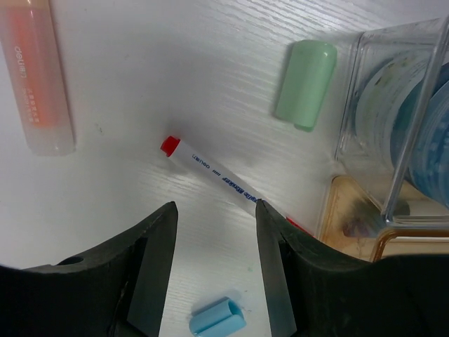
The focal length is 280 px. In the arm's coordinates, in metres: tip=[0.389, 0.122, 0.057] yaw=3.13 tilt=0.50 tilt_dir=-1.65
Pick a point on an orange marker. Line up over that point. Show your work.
Orange marker: pixel (43, 78)
Spot straight below the gripper: (216, 186)
Gap right in the image ~ -0.084 m
Gap up in the image ~ 0.067 m
Image right, in the arm's axes = (cos(yaw), sin(yaw)) = (cos(3.13), sin(3.13)) = (-1.000, 0.012)
Image up, in the arm's axes = (-sin(yaw), cos(yaw)) = (-0.012, -1.000)
Move = gap right * image right + gap up * image up = -0.084 * (-1.000, 0.012) + 0.067 * (-0.012, -1.000) = (0.083, -0.068) m
Goal = tip + move = (0.389, 0.122) + (0.083, -0.068) = (0.472, 0.054) m
Distance to move = sqrt(0.083**2 + (-0.068)**2) = 0.107 m
Lined up already (within 0.02 m)? 0.107 >= 0.02, so no
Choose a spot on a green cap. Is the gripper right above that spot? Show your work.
Green cap: pixel (304, 84)
Spot straight below the gripper: (216, 186)
Gap right in the image ~ 0.045 m
Gap up in the image ~ 0.062 m
Image right, in the arm's axes = (cos(yaw), sin(yaw)) = (cos(3.13), sin(3.13)) = (-1.000, 0.012)
Image up, in the arm's axes = (-sin(yaw), cos(yaw)) = (-0.012, -1.000)
Move = gap right * image right + gap up * image up = 0.045 * (-1.000, 0.012) + 0.062 * (-0.012, -1.000) = (-0.046, -0.061) m
Goal = tip + move = (0.389, 0.122) + (-0.046, -0.061) = (0.343, 0.061) m
Distance to move = sqrt((-0.046)**2 + (-0.061)**2) = 0.076 m
Lined up (within 0.02 m)? 0.076 >= 0.02, so no
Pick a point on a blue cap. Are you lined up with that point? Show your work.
Blue cap: pixel (217, 317)
Spot straight below the gripper: (216, 186)
Gap right in the image ~ -0.002 m
Gap up in the image ~ -0.110 m
Image right, in the arm's axes = (cos(yaw), sin(yaw)) = (cos(3.13), sin(3.13)) = (-1.000, 0.012)
Image up, in the arm's axes = (-sin(yaw), cos(yaw)) = (-0.012, -1.000)
Move = gap right * image right + gap up * image up = -0.002 * (-1.000, 0.012) + (-0.110) * (-0.012, -1.000) = (0.003, 0.110) m
Goal = tip + move = (0.389, 0.122) + (0.003, 0.110) = (0.392, 0.232) m
Distance to move = sqrt(0.003**2 + 0.110**2) = 0.110 m
Lined up (within 0.02 m)? 0.110 >= 0.02, so no
